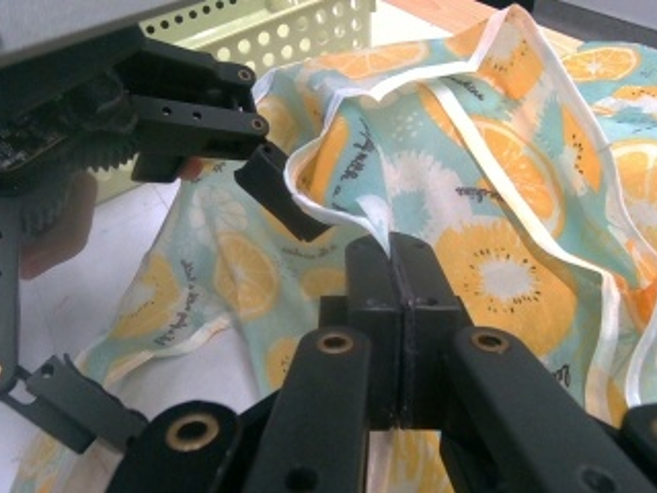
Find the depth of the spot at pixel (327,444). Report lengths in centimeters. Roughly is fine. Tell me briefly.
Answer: 5 cm from the camera.
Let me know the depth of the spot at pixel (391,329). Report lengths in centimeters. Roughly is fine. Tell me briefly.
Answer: Looks like 8 cm.
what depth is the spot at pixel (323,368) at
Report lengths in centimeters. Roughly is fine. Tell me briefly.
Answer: About 7 cm from the camera.
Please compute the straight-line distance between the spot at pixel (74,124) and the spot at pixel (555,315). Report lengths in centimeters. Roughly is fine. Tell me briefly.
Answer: Approximately 18 cm.
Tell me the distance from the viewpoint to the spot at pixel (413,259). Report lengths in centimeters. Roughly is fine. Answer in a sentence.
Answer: It's roughly 10 cm from the lens.
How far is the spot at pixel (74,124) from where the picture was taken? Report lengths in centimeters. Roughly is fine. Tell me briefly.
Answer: 14 cm from the camera.
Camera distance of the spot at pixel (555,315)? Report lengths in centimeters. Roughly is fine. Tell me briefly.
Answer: Roughly 16 cm from the viewpoint.
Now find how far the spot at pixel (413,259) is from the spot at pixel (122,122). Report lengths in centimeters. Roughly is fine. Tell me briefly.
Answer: Close to 11 cm.
